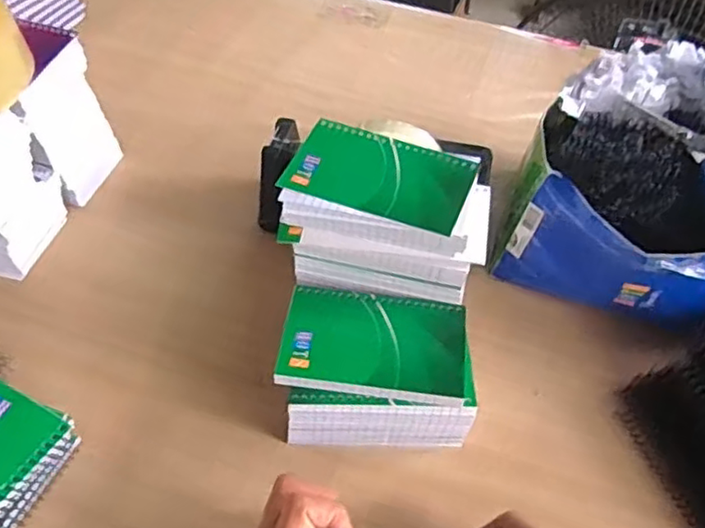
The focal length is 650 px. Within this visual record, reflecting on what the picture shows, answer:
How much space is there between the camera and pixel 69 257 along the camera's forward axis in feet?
2.011

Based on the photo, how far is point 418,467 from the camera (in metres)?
0.484

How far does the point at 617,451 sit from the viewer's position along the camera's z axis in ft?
1.597

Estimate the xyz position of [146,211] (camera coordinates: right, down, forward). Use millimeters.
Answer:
(-209, -53, 659)

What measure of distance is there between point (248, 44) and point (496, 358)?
543mm

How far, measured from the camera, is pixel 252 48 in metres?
0.846

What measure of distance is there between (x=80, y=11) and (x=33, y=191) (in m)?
0.396

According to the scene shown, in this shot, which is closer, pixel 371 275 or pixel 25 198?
pixel 371 275

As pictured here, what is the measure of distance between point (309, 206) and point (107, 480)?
24.4 cm

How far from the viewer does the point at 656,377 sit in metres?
0.500

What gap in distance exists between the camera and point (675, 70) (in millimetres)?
567

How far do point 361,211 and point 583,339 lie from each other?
24.4 centimetres

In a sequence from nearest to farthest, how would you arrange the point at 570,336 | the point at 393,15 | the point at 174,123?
the point at 570,336
the point at 174,123
the point at 393,15

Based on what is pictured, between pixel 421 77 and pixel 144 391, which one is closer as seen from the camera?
pixel 144 391

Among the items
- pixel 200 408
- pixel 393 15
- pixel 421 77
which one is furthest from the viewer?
pixel 393 15

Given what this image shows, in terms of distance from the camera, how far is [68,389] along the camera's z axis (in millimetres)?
514

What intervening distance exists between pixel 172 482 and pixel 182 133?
1.341ft

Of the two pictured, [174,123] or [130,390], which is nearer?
[130,390]

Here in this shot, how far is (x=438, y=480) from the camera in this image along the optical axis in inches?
18.78

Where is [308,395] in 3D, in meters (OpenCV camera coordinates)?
(-0.030, 0.090, 0.445)

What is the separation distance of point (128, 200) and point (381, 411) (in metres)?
0.371

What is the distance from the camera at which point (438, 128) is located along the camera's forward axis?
756 millimetres

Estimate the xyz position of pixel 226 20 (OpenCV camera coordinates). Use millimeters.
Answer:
(-173, -334, 888)
